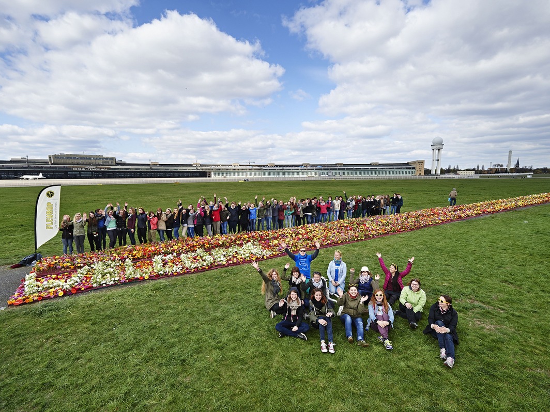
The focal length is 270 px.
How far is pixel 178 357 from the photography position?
5.93 metres

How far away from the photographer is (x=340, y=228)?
16.6m

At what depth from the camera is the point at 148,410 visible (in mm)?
4619

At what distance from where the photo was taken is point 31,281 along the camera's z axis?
8.84m

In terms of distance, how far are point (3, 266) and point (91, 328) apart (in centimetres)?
868

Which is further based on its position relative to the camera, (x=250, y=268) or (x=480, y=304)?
(x=250, y=268)

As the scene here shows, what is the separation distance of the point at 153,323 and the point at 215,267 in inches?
174

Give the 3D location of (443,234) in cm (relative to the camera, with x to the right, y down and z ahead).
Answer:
(1014, 172, 1645)

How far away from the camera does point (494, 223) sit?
18.7 meters

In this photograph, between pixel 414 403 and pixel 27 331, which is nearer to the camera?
pixel 414 403

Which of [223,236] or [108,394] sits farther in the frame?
[223,236]

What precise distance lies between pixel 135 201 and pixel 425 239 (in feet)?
108

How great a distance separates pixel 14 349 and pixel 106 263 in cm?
473

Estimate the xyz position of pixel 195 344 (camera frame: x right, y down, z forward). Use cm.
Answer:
(-193, 337, 634)

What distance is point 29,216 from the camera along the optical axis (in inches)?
914

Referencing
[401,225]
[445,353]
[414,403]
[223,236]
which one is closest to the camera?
[414,403]

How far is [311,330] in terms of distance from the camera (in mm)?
7120

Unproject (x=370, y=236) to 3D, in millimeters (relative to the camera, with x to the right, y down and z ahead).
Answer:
(5787, 1854, 16324)

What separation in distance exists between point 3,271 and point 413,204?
33122 mm

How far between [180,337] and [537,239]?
18.6 meters

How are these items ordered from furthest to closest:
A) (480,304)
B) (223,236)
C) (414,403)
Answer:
(223,236)
(480,304)
(414,403)

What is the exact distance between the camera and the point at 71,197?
36.7 m

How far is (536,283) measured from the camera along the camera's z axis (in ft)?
31.7
